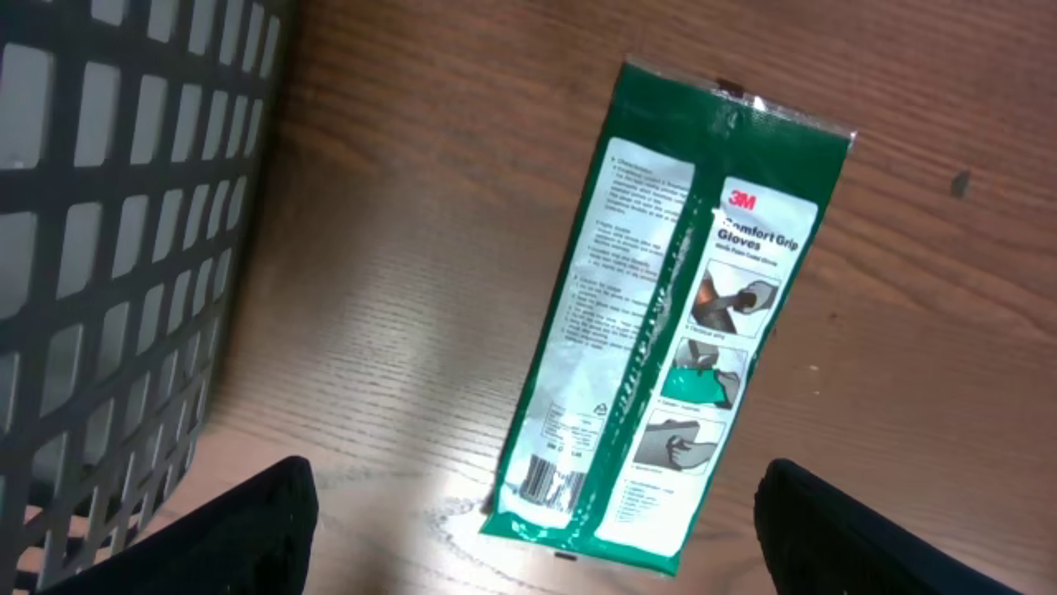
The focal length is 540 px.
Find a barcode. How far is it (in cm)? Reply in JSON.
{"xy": [552, 486], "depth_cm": 34.1}
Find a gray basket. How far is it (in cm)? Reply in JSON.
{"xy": [137, 76], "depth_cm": 14.7}
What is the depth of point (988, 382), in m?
0.35
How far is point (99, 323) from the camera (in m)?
0.16
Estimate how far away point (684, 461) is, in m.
0.34
